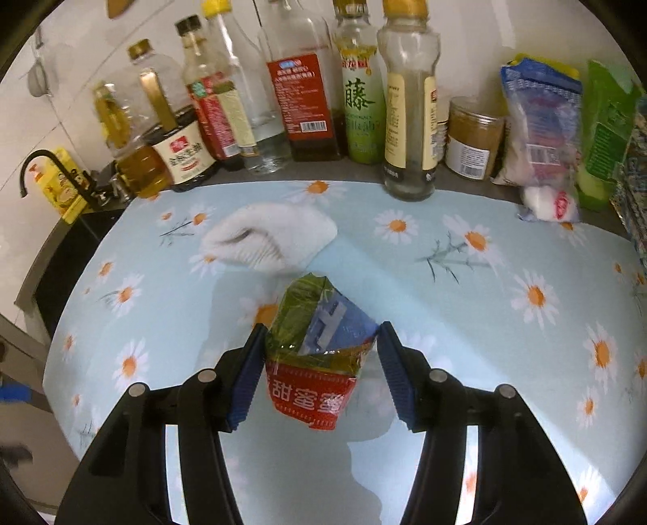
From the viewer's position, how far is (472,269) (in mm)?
175

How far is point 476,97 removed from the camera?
197mm

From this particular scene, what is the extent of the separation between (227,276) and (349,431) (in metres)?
0.165

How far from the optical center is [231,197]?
11.42 inches

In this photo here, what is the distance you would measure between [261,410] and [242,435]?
0.94 inches

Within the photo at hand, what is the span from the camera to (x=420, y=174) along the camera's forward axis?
0.200 meters

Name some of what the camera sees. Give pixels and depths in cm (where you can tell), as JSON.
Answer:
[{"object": "black faucet", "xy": [50, 154]}, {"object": "daisy-print tablecloth", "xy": [445, 291], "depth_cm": 16.9}, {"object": "jar", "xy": [473, 137], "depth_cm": 19.6}, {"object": "crumpled white tissue", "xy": [271, 238]}, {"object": "crumpled snack wrapper", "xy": [313, 364], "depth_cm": 10.1}]

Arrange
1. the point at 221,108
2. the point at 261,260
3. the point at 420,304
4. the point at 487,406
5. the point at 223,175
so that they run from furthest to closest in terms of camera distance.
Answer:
the point at 223,175, the point at 221,108, the point at 261,260, the point at 420,304, the point at 487,406

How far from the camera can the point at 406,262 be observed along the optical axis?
0.625ft

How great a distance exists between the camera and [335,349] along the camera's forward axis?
105 millimetres

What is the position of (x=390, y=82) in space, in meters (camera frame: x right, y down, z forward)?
(0.054, -0.146, 0.149)

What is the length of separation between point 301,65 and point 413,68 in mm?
122

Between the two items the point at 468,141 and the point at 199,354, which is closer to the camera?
the point at 199,354

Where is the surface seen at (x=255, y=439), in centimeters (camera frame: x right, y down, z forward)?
(-4.3, 11.3, 13.2)

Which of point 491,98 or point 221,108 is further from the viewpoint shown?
point 221,108

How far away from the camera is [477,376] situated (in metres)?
0.129

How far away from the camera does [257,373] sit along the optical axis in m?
0.098

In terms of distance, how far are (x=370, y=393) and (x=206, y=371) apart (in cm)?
10.5
